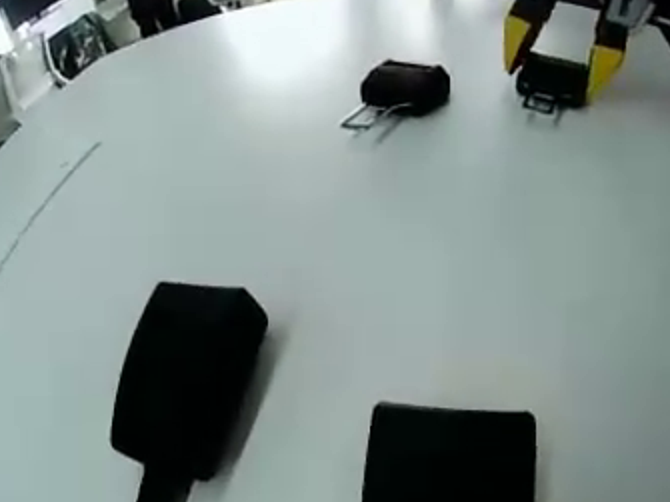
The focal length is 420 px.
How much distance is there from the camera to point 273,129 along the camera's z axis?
29.9cm

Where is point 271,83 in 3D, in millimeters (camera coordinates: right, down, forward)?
(-62, -154, 362)

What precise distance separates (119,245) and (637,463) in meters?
0.304

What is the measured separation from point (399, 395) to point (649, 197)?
0.584 ft

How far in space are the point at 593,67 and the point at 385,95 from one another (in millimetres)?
149

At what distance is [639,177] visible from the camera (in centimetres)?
20.0

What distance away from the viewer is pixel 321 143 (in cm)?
27.0

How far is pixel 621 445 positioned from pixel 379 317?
109 mm

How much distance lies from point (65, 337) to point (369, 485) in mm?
212

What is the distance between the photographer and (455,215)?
20.2cm

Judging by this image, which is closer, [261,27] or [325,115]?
[325,115]

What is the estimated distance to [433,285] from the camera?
6.98 inches

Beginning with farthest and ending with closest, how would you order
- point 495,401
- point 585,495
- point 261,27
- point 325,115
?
point 261,27 > point 325,115 > point 495,401 > point 585,495

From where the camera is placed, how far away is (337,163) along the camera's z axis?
251mm

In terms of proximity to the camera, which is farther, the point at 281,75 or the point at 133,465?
the point at 281,75

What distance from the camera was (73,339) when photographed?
216mm

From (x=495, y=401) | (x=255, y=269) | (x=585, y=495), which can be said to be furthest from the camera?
(x=255, y=269)

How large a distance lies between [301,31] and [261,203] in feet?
1.072

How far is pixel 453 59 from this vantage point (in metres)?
0.330

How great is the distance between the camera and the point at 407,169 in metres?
0.233

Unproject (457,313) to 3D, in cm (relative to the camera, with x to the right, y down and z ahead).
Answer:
(5.0, 2.5, 16.6)

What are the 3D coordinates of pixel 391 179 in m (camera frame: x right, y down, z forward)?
(0.029, -0.040, 0.230)

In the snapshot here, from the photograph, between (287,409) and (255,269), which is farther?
(255,269)
